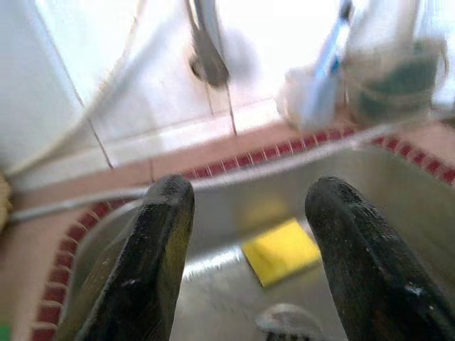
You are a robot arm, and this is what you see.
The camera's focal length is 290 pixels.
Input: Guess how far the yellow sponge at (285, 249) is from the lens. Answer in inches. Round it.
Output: 16 inches
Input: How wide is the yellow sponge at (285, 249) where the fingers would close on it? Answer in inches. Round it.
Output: 4 inches
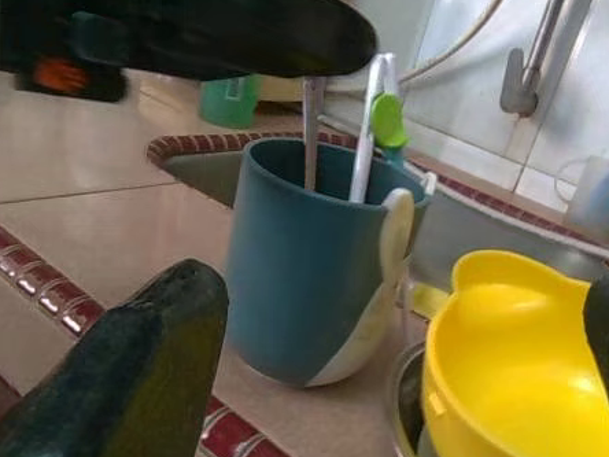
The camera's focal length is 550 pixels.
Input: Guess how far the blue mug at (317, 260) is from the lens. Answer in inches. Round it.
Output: 8 inches
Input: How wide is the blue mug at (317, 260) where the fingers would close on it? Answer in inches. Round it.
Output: 3 inches
